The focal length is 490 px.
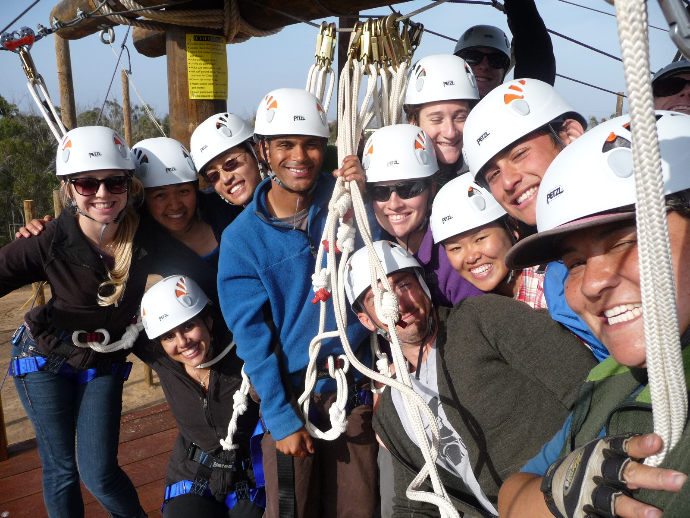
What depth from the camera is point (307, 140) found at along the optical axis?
2504 mm

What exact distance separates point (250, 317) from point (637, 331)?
1.71 metres

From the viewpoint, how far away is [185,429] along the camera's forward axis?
9.55ft

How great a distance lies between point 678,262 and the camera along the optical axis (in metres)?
0.98

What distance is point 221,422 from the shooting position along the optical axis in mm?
2820

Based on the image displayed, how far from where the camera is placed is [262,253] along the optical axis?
2373mm

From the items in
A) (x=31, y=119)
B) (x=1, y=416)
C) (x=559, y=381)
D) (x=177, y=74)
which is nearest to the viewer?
(x=559, y=381)

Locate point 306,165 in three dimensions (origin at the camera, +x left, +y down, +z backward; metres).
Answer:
(0.20, -0.47, -2.47)

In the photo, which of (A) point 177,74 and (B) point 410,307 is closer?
(B) point 410,307

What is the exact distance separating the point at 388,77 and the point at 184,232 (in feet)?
5.04

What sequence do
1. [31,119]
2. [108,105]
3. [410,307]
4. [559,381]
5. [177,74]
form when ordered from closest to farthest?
[559,381] → [410,307] → [177,74] → [31,119] → [108,105]

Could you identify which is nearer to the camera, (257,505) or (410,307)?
(410,307)

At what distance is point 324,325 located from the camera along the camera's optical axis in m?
2.29

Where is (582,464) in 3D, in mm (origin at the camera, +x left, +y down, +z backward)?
(-492, 426, -1014)

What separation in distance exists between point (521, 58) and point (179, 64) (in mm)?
2262

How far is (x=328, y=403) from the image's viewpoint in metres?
2.49

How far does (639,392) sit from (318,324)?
1555 millimetres

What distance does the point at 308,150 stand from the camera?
8.25 feet

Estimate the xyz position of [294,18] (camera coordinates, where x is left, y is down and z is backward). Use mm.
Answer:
(285, -1352, -2756)

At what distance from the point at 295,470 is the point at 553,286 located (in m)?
1.50

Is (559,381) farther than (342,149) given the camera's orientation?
No

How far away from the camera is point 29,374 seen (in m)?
2.88

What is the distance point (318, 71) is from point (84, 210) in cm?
150
